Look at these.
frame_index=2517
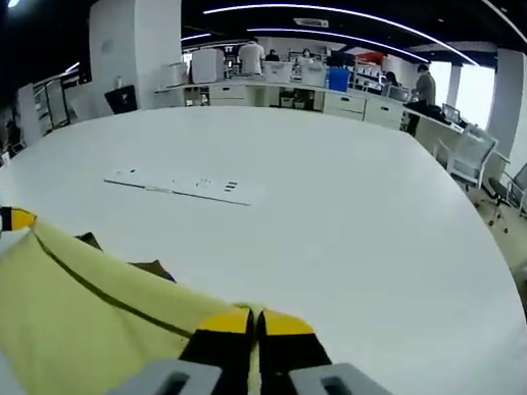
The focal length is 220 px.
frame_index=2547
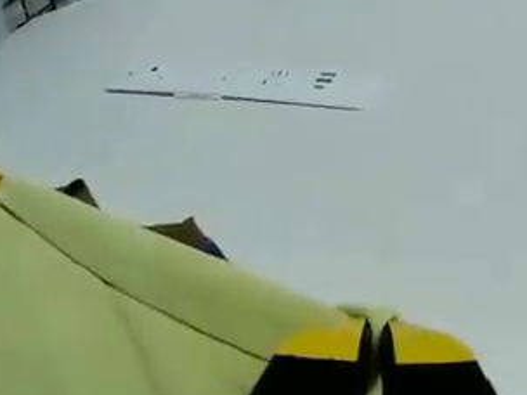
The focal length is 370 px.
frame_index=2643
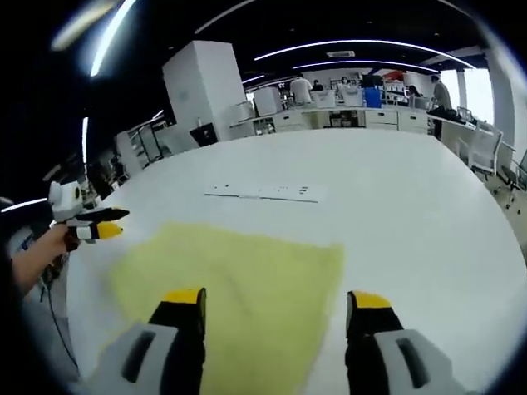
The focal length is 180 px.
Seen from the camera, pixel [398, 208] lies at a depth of 220 mm.
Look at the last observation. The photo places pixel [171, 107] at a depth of 2765 mm.
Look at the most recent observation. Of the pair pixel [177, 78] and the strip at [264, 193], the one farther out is pixel [177, 78].
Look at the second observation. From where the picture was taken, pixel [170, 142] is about 265 mm away.
